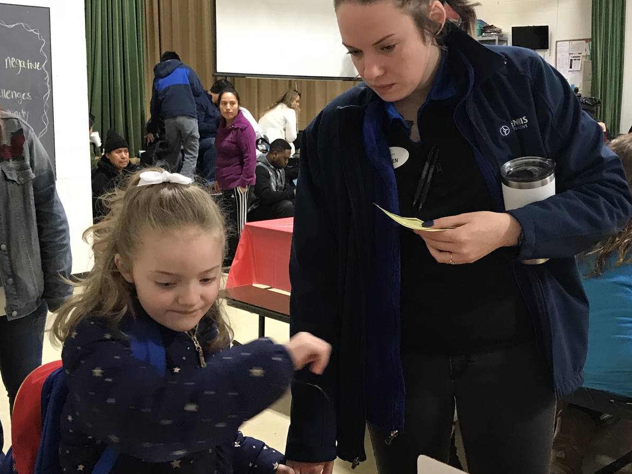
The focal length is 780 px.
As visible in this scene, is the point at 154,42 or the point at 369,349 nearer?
the point at 369,349

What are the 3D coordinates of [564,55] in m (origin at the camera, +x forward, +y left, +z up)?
(10.39, -3.29, 2.40)

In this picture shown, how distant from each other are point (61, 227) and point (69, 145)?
2938 millimetres

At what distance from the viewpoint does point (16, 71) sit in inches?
193

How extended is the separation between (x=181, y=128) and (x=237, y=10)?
2509 millimetres

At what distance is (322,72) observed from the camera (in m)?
9.47

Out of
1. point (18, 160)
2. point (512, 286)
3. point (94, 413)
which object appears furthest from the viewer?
point (18, 160)

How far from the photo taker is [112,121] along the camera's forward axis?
25.1 ft

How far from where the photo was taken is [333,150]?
4.52ft

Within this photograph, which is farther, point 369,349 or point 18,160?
point 18,160

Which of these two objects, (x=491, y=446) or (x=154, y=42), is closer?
(x=491, y=446)

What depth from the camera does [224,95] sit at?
20.6 feet

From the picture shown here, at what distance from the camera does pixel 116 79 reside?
758 cm

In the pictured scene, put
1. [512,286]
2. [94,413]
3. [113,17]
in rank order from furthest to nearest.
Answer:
[113,17] → [512,286] → [94,413]

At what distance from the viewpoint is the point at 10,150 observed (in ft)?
7.81

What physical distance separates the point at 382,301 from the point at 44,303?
158 cm

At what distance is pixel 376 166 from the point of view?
1323 millimetres

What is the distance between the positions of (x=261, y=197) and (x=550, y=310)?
5.40 metres

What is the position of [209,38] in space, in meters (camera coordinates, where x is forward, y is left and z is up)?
(9.09, 1.23, 2.30)

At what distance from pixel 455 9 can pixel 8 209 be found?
1581 millimetres

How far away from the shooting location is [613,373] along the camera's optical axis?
8.01ft

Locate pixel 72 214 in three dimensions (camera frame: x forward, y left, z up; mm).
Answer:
(5448, 1700, 154)

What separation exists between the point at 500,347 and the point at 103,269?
0.68 meters
